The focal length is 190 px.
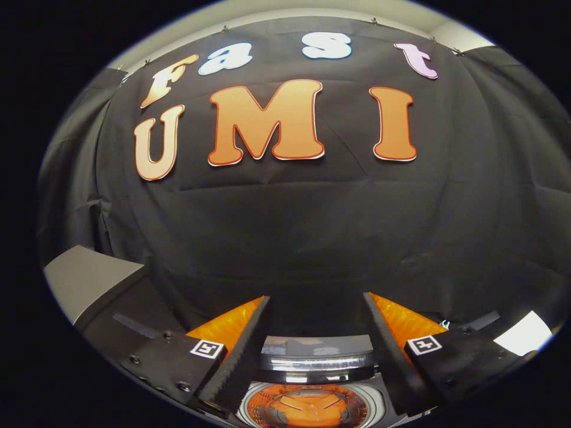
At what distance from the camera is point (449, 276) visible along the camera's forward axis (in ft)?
1.94

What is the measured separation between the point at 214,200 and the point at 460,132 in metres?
0.96

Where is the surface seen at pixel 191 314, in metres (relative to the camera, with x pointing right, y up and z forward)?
(-0.531, -0.594, 0.826)

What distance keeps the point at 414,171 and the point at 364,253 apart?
36.6 cm

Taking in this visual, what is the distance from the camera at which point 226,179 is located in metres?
0.60

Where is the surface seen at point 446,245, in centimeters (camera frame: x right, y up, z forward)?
(62.5, -13.7, 56.6)

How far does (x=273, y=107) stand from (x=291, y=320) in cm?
92.7

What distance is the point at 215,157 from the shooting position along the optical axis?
1.927 ft

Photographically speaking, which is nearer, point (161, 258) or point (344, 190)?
point (344, 190)

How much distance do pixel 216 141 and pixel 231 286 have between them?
61.8 cm

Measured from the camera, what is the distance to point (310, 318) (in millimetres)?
712

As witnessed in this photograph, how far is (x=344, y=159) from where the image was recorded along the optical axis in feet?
1.79

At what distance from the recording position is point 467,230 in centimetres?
53.1

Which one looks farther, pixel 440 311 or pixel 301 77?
pixel 440 311

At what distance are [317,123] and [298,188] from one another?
0.24m

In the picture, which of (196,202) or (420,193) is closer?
(420,193)

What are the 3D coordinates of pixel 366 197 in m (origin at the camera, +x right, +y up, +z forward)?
(0.247, 0.061, 0.566)

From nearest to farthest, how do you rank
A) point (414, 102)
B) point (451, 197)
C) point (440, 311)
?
point (414, 102), point (451, 197), point (440, 311)

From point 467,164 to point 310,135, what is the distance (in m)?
0.61

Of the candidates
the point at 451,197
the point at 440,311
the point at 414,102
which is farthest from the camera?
the point at 440,311

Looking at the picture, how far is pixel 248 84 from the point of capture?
52.0 cm

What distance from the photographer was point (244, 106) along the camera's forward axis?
0.53m

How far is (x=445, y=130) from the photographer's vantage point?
18.27 inches
